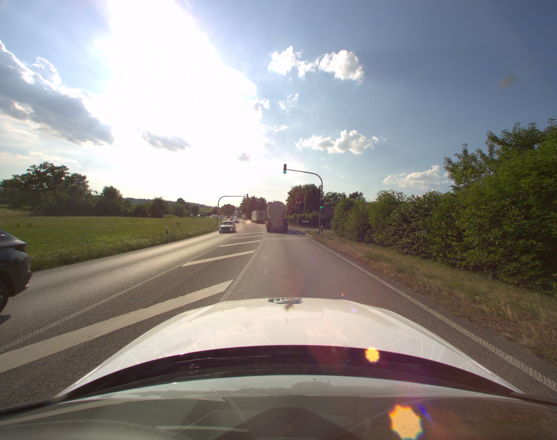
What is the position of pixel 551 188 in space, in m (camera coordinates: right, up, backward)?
(5.50, 0.62, -4.26)

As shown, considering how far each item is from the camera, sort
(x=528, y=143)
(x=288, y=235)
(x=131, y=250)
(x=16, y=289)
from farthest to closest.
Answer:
(x=288, y=235)
(x=131, y=250)
(x=528, y=143)
(x=16, y=289)

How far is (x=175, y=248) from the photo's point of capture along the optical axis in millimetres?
11343

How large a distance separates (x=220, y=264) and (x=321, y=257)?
3.93 metres

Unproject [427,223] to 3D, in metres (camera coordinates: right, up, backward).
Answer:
(5.58, -0.18, -7.98)

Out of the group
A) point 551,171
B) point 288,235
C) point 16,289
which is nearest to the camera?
point 16,289

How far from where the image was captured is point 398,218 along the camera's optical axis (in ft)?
32.3

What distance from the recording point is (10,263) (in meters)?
3.39

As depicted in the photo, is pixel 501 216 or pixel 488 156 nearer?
pixel 501 216

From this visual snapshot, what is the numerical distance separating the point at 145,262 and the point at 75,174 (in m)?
72.4

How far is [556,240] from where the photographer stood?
4264 mm

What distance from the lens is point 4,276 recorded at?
330 centimetres

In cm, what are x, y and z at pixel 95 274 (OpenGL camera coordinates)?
(-528, -156, -588)

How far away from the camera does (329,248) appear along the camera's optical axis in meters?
11.2

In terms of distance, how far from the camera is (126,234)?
14523 mm

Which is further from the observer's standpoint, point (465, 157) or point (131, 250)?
point (131, 250)

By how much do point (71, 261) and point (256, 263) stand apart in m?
4.60

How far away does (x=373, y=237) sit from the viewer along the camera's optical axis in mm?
12680

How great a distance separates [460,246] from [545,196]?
242 cm

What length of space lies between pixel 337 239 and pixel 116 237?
47.8 feet

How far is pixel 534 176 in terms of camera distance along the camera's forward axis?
4.79m

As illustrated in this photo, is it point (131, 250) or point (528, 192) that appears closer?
point (528, 192)

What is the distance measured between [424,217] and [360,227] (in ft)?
18.4
